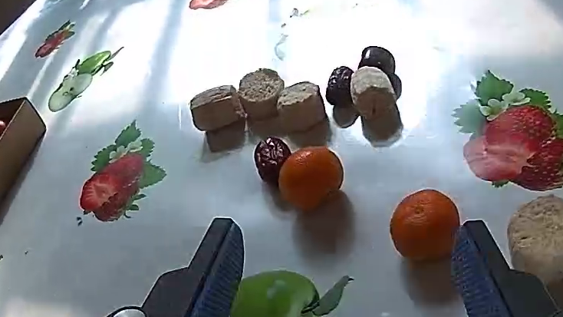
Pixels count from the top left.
Prompt: Suppose the pale chunk @ (545, 236) stays put and the mandarin @ (311, 179) is blown away from it. Would the mandarin @ (311, 179) drift to the right in the photo?
1) no
2) yes
Response: 1

Prompt: If the pale chunk @ (545, 236) were knocked directly away from the mandarin @ (311, 179), would it slide toward the left or right edge of the picture?
1) right
2) left
Response: 1

Prompt: Pulled directly away from the camera, would the pale chunk @ (545, 236) lead the way ahead of the date @ (271, 158)?
1) yes
2) no
Response: 2

Prompt: If this were one lens of a stereo pair, which would show the smaller disparity between left and right images: the pale chunk @ (545, 236) or the date @ (271, 158)?
1) the date
2) the pale chunk
Response: 1

